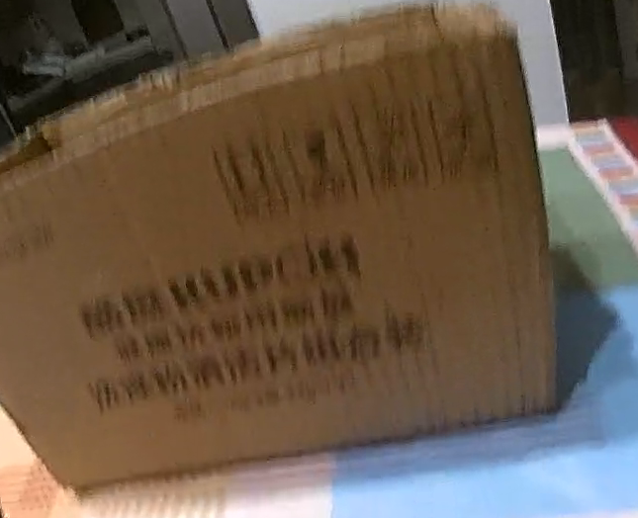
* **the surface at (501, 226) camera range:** 19.0cm
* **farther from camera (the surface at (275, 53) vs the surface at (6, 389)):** The surface at (275, 53)
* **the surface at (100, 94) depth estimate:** 336.8cm
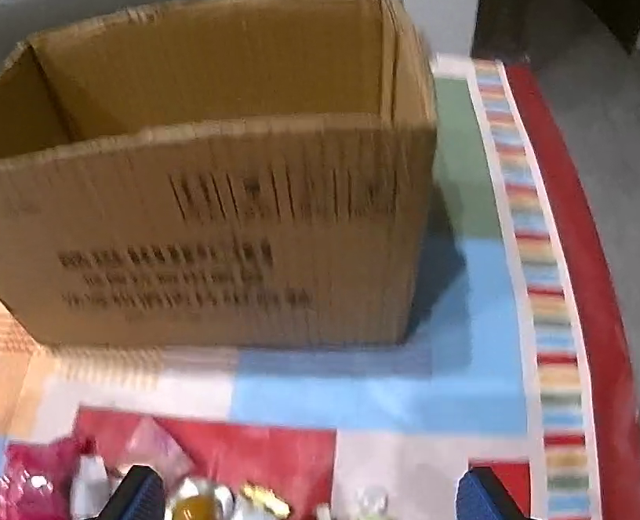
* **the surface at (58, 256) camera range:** 20.5cm
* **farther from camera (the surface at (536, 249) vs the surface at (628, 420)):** The surface at (536, 249)
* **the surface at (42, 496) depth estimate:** 20.2cm
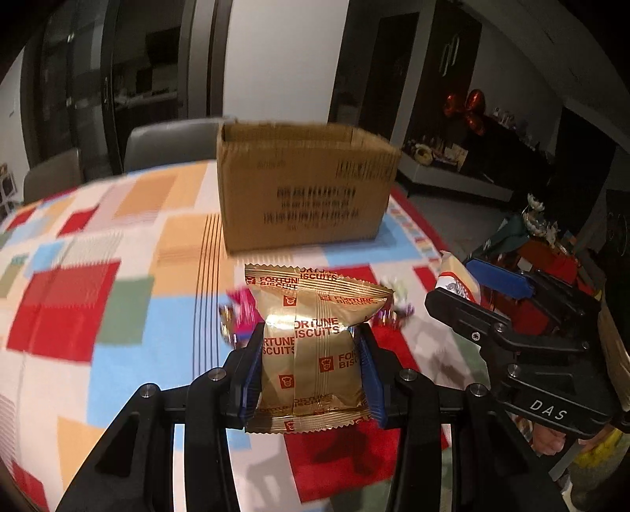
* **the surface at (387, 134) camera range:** 242.7cm
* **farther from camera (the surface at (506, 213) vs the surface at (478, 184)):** The surface at (506, 213)
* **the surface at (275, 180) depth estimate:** 26.4cm
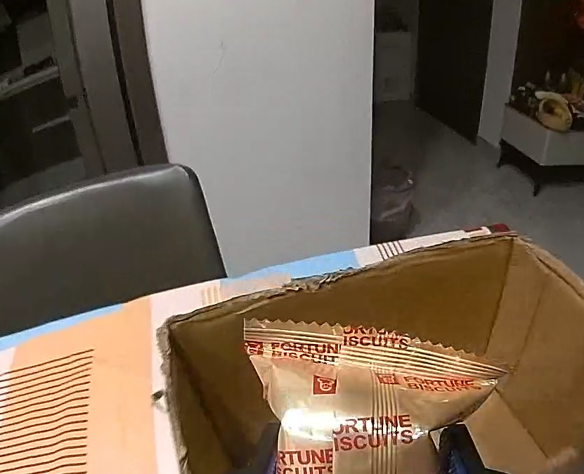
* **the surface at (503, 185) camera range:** 212.7cm
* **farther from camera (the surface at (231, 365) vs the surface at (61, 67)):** The surface at (61, 67)
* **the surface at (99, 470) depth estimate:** 30.3cm
